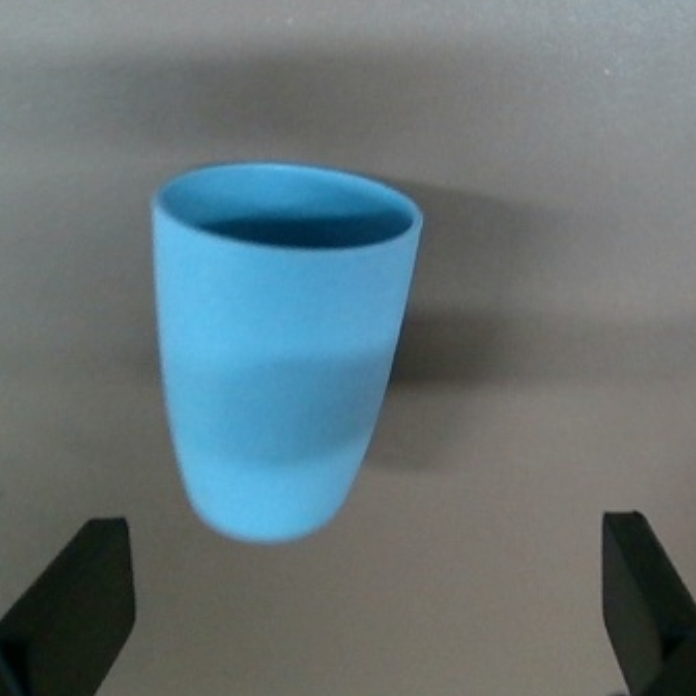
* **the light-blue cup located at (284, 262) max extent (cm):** 12
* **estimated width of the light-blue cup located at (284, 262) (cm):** 7
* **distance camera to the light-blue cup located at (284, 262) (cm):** 21
